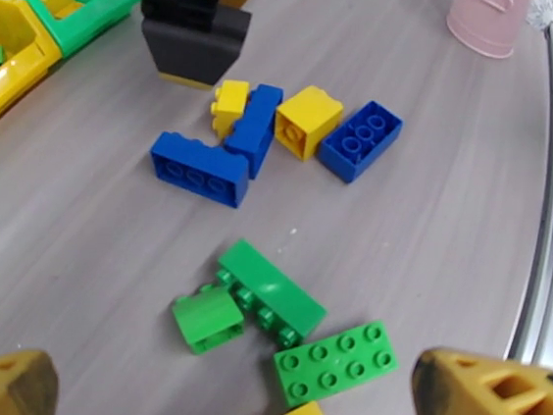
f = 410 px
Would light from a torch held at the pink cup have to travel left or right across the picture to reach the blue eight-stud brick located at (360,140)?
=> Left.
Counting pixel rows from the top of the image, which of the green eight-stud brick located at (335,362) or the small yellow brick located at (230,101) has the higher row index?
=> The green eight-stud brick.
Would choosing the small green block located at (207,319) be an error if the request was for whichever of the small green block located at (207,319) and the green eight-stud brick located at (335,362) is further right in the image?
=> Yes.
To guard the small green block located at (207,319) against a sideways collision with the green eight-stud brick located at (335,362), on which side of the small green block located at (207,319) should a bumper go, right or left?
=> Right.
Which way, right or left in the image, would the pink cup be shoved if the blue eight-stud brick located at (360,140) were pushed straight into it?
=> Right.
Is the right half of the image free of the yellow bin located at (6,97)?
=> Yes.
